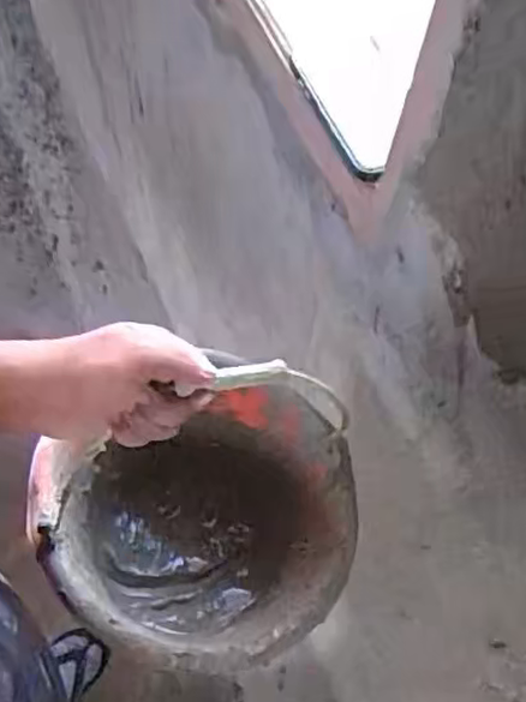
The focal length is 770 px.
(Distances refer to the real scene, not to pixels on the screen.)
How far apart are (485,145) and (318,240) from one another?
27.2cm

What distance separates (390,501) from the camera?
783 mm

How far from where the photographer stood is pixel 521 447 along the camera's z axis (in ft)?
1.788

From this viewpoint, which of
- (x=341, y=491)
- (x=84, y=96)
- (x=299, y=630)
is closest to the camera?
(x=299, y=630)

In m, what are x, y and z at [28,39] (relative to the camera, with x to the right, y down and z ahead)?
(-0.511, -0.653, 1.793)

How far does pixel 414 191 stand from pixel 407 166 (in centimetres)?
1.9

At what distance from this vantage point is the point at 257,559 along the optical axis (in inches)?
31.75

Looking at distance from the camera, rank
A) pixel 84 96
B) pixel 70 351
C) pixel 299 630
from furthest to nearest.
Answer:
1. pixel 84 96
2. pixel 299 630
3. pixel 70 351

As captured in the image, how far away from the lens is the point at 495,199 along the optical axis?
0.532 meters

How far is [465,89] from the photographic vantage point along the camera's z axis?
52.6 centimetres

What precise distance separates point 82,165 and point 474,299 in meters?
1.321

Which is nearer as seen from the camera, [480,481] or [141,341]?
[141,341]

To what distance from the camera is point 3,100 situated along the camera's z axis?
181.2 centimetres

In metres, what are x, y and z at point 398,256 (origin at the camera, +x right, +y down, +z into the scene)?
(0.103, -0.069, 0.635)

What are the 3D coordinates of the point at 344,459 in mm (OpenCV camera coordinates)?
(72, 98, 687)

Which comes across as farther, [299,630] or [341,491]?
[341,491]

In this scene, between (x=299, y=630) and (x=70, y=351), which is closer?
(x=70, y=351)

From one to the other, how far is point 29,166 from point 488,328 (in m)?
1.456

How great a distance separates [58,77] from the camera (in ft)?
5.842

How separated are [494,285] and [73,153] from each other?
136.6 centimetres

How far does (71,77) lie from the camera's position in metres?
1.763

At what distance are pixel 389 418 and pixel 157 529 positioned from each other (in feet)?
0.894

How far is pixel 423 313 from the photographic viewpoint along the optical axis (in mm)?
626
